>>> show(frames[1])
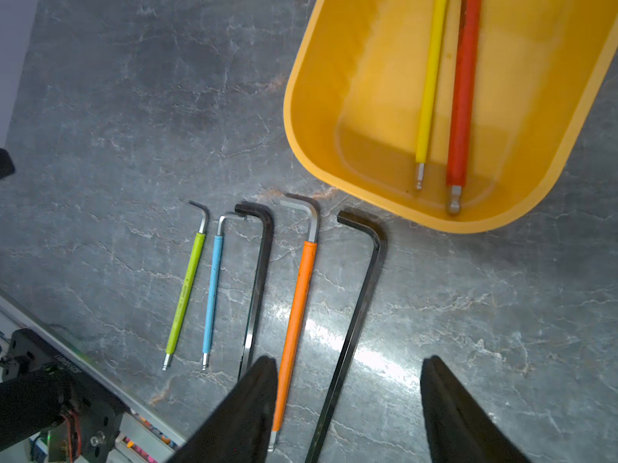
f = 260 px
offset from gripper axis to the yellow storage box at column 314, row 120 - left: 24 mm and up: 68 mm
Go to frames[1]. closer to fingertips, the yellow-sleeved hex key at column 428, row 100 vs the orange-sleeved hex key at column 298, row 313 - the orange-sleeved hex key
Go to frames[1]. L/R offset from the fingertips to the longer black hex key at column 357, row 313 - right: 10 mm
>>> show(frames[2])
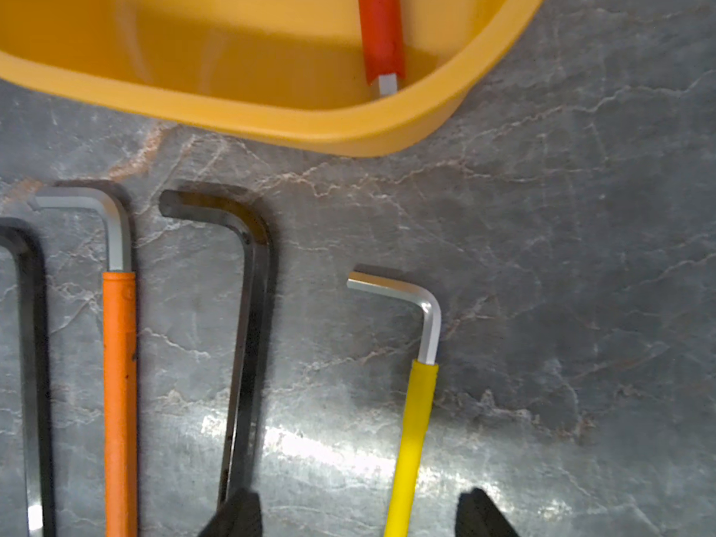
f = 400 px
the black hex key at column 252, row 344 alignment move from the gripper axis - left: 38 mm and up: 5 mm
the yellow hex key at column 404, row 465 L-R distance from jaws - right: 19 mm
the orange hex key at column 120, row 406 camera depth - 160 mm
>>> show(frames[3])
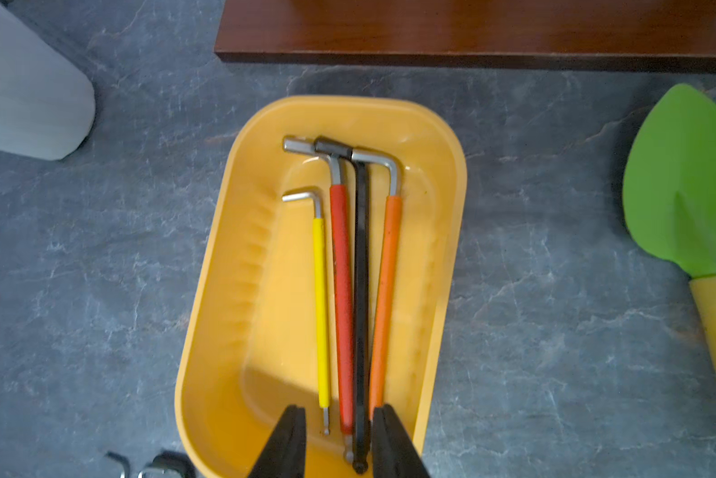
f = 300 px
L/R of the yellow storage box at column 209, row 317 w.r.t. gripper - left
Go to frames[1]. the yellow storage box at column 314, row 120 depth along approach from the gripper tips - 145 mm
